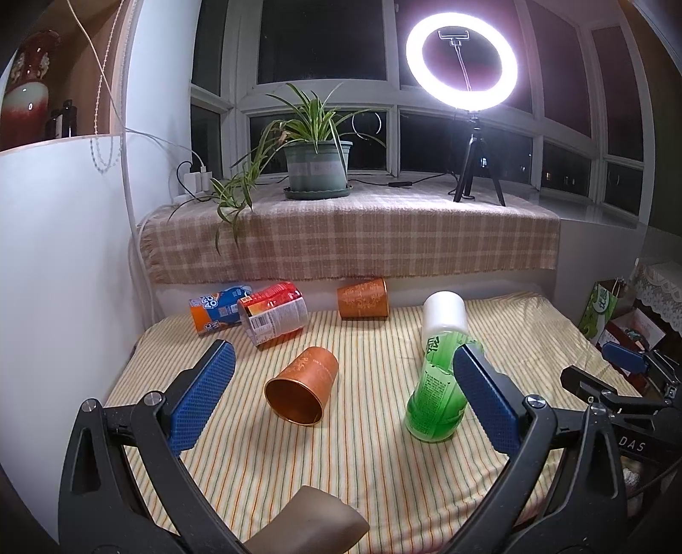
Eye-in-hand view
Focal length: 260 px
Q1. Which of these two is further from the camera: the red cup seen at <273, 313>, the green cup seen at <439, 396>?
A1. red cup

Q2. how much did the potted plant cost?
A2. can't tell from the photo

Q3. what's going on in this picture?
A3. a gripper reaches over a striped cloth with copper-coloured cups, a green bottle and a few other containers on it, with a potted plant and a ring light by the windows behind.

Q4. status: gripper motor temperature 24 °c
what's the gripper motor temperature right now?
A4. the gripper motor is at 24 °c.

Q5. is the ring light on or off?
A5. it's on

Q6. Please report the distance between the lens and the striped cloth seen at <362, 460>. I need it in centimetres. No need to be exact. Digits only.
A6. 22

